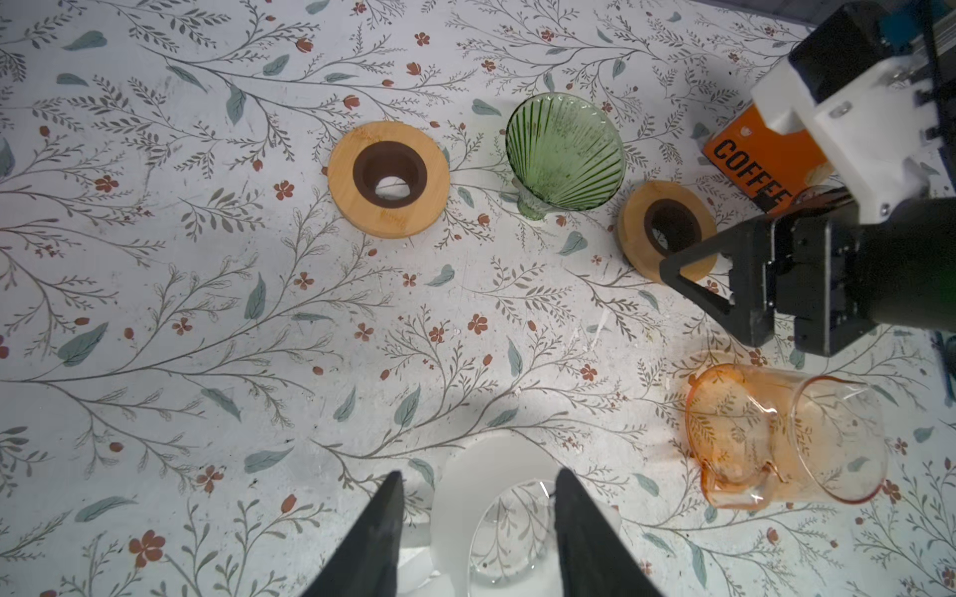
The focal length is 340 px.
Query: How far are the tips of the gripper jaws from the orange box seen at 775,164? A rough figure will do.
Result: The gap is 44 centimeters.
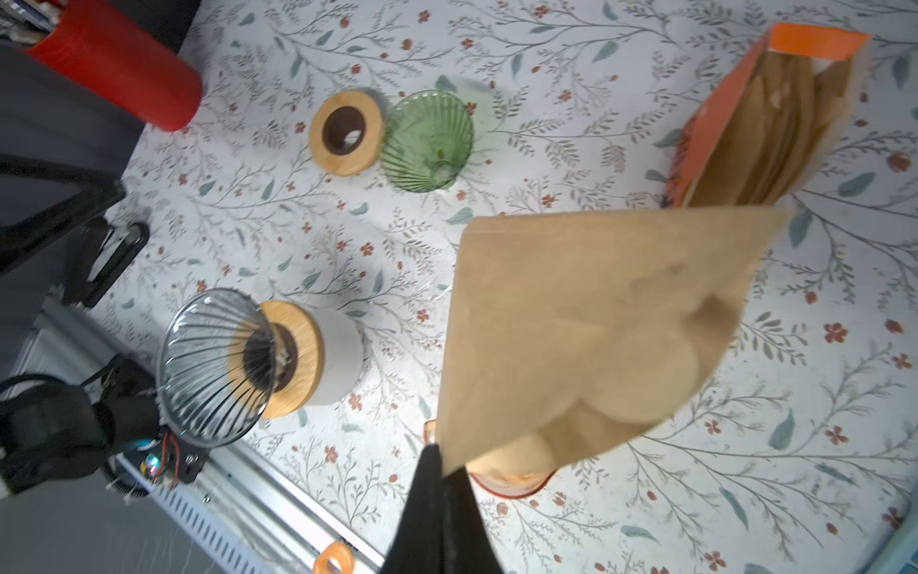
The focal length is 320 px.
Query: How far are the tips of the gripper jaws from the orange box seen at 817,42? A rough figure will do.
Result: The gap is 33 centimeters.
